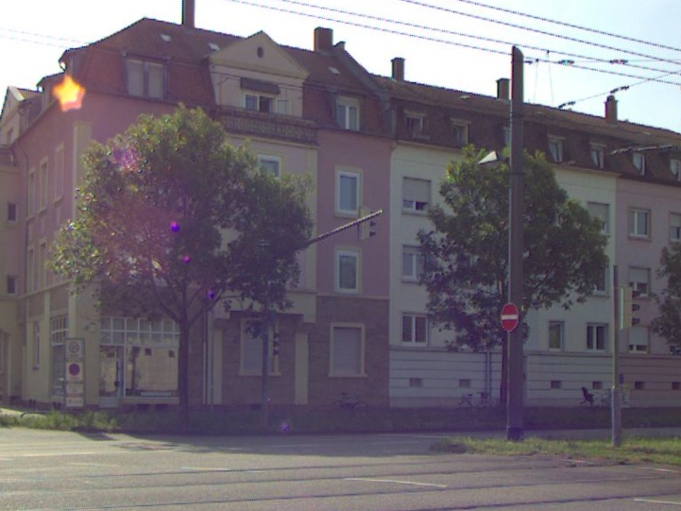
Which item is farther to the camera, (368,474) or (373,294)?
(373,294)

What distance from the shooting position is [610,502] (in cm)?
1006

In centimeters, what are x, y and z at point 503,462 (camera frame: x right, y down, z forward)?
(249, 307, 1437)

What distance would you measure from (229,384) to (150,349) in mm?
6770

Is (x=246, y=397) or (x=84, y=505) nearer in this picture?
(x=84, y=505)

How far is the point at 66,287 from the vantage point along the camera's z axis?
36625mm

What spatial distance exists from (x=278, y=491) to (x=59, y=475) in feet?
10.7

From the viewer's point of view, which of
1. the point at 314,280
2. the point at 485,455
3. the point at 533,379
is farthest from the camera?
the point at 533,379

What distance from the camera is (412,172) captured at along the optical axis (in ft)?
150

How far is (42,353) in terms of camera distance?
39426 mm

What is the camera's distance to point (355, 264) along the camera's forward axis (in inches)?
1711

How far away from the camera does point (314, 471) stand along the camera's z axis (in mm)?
12532

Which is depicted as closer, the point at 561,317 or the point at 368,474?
the point at 368,474

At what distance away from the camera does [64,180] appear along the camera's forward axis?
37.6m

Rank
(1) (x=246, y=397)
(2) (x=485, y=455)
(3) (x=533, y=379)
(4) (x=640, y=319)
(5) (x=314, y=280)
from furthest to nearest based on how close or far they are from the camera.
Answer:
(4) (x=640, y=319) > (3) (x=533, y=379) > (5) (x=314, y=280) > (1) (x=246, y=397) > (2) (x=485, y=455)

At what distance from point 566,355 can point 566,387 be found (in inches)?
62.6

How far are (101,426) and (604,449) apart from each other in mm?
15901

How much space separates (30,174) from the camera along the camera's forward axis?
4250 cm

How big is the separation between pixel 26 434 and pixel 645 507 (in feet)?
64.1

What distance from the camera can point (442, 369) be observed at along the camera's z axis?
45469 millimetres

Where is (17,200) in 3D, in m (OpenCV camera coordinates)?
(-15.81, -2.62, 44.69)

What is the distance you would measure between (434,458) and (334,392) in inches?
1085

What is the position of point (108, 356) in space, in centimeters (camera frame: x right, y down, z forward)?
(-1050, 436, 4108)
